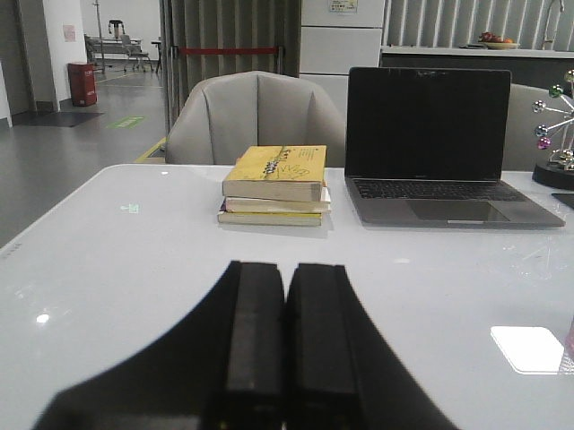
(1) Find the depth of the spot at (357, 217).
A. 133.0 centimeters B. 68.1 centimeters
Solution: B
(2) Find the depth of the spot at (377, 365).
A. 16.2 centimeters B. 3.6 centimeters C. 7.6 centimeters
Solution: C
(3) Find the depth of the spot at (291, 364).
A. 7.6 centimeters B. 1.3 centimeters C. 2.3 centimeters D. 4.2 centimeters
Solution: A
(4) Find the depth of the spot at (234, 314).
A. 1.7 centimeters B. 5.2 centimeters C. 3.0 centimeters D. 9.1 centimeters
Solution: D
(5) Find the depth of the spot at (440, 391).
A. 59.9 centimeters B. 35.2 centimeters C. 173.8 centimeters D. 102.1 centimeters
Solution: B
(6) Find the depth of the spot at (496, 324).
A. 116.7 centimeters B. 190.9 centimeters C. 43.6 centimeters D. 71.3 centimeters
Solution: C
